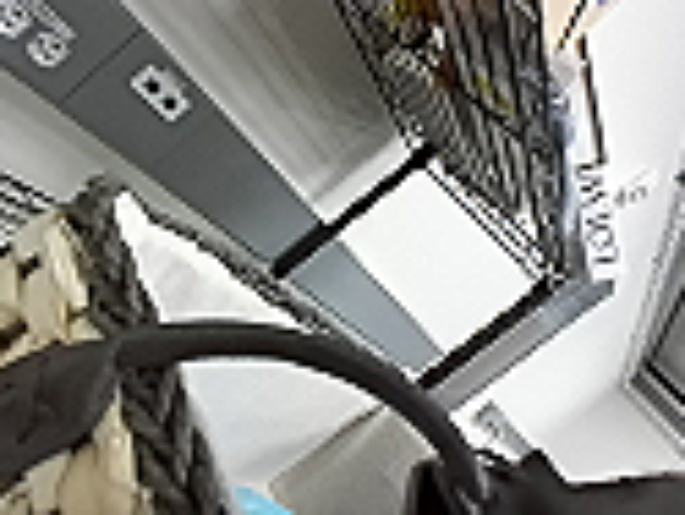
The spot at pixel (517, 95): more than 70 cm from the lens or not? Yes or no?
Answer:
No
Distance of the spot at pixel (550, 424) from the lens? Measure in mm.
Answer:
4116 mm
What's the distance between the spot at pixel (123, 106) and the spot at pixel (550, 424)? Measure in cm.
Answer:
439.0 cm
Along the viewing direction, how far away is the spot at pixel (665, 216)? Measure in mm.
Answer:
1929 mm
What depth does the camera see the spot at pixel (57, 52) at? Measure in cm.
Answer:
51.4 cm
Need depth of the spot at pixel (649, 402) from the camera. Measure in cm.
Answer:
425.4 cm
